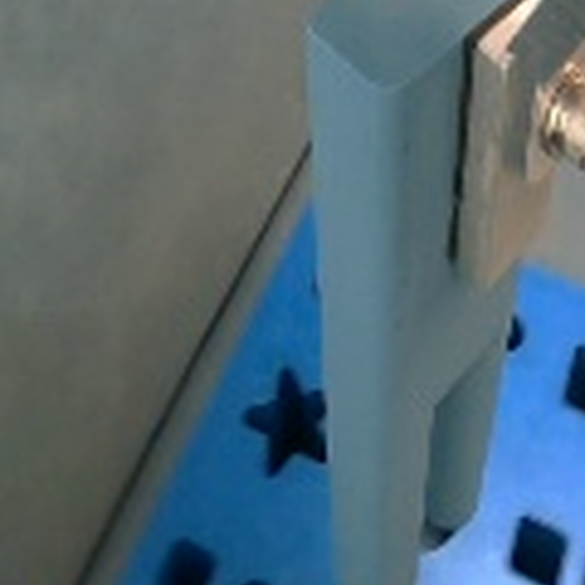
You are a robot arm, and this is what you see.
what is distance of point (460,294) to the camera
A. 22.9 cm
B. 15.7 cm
B.
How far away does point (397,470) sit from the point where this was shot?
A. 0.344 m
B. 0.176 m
B.
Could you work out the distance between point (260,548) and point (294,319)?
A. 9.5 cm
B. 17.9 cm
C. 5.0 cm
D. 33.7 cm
A.
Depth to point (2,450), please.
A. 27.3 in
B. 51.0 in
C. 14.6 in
C.
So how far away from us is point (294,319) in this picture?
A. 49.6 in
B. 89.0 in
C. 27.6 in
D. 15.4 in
D.
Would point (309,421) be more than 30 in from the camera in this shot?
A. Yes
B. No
B.
